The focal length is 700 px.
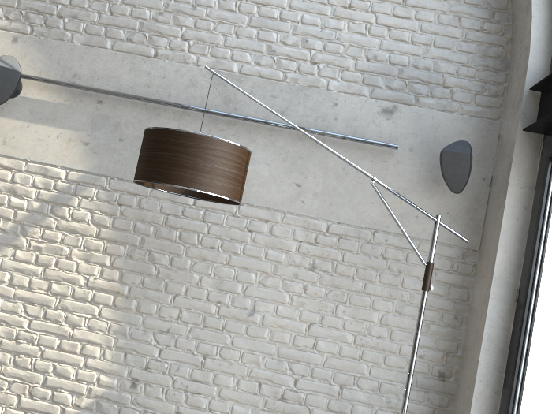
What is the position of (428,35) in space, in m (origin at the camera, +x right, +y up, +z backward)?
(0.93, 1.06, -4.31)

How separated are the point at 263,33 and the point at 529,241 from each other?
1.97m

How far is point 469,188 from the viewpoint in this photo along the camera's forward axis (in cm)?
424

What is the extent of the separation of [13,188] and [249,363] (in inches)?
71.2

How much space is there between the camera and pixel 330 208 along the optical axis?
4225mm

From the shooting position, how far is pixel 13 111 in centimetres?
428

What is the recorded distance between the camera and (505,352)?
3823 mm

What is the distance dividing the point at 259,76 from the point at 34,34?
4.81 feet

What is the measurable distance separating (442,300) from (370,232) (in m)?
0.57

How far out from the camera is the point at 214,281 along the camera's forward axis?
165 inches

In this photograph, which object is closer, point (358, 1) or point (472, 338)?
point (472, 338)

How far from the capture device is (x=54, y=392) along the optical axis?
415 centimetres

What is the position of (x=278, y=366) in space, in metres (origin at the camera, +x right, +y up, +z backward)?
(0.01, -0.94, -4.15)

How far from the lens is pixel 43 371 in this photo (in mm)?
4154

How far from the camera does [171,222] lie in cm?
422

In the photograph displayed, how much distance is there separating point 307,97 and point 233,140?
0.52m

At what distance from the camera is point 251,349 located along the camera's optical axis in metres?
4.16

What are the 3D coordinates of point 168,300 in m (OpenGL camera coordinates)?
(-0.65, -0.56, -4.19)

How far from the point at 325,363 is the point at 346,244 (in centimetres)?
71

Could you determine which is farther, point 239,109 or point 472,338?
point 239,109
